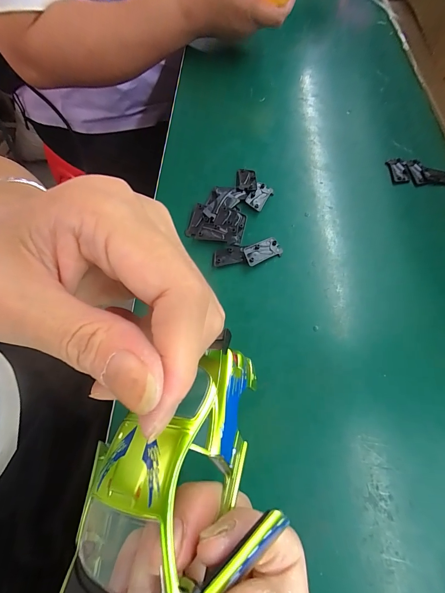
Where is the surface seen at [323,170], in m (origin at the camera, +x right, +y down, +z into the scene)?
(0.099, -0.124, 0.297)

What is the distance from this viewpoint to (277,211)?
0.894 feet

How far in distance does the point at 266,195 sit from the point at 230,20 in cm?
24.2

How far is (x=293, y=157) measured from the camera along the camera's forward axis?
30.7 centimetres

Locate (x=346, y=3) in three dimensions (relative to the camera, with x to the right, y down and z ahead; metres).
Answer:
(0.217, -0.510, 0.524)

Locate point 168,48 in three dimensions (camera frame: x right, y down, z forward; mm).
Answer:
(-67, -312, 379)

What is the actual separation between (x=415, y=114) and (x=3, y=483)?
55.5 centimetres

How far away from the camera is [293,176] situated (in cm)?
29.2

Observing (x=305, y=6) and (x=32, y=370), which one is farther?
(x=305, y=6)

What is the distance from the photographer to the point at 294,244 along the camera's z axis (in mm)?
255

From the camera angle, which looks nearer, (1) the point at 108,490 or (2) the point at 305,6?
(1) the point at 108,490

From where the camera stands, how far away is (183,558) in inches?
3.77

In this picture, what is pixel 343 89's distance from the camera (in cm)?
36.6

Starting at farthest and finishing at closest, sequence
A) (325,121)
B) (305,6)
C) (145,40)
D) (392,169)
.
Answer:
1. (305,6)
2. (145,40)
3. (325,121)
4. (392,169)

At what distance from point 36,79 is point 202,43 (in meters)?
0.226

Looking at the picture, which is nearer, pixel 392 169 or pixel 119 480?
pixel 119 480

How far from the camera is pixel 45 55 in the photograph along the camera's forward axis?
356mm

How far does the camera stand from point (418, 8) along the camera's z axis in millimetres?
425

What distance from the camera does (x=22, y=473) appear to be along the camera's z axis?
0.887ft

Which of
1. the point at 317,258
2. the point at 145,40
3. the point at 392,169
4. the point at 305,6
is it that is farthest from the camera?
the point at 305,6

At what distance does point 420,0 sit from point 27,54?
53.3cm

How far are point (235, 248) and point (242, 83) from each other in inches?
14.02

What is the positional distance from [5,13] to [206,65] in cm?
24.8
